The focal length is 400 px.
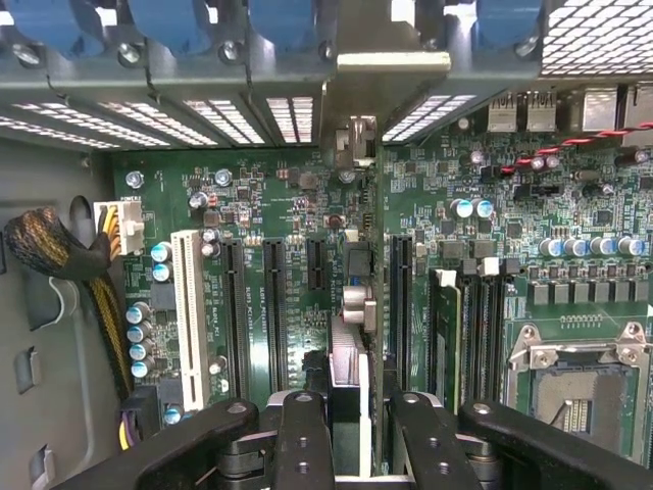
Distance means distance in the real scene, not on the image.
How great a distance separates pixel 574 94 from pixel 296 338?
16.7 cm

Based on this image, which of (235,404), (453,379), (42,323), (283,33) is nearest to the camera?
(283,33)

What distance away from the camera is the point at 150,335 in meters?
0.197

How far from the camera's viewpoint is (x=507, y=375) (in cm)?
20.7

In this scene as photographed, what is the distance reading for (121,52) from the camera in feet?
0.260

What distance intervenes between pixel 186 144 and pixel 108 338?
9.7cm

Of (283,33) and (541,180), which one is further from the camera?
(541,180)

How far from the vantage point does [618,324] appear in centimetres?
20.6

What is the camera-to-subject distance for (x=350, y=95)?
0.101 m

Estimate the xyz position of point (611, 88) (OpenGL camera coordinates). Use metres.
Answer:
(0.118, 0.067, -0.164)

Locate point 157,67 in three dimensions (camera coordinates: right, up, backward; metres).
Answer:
(-0.034, 0.037, -0.081)

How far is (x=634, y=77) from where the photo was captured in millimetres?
156

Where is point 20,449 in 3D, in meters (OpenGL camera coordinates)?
(-0.104, -0.068, -0.136)

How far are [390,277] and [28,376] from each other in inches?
5.94

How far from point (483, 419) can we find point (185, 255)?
0.137m

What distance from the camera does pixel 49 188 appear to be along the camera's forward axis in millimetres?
152

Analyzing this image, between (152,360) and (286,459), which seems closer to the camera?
(286,459)

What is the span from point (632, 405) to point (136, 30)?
10.69 inches

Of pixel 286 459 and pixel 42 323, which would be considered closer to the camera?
pixel 286 459

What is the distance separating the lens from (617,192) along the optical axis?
198 mm

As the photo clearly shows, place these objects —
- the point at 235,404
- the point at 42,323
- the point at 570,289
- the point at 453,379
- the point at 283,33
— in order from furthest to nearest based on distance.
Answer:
the point at 570,289
the point at 453,379
the point at 42,323
the point at 235,404
the point at 283,33

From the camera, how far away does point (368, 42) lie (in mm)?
82

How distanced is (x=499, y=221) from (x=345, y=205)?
0.252 feet
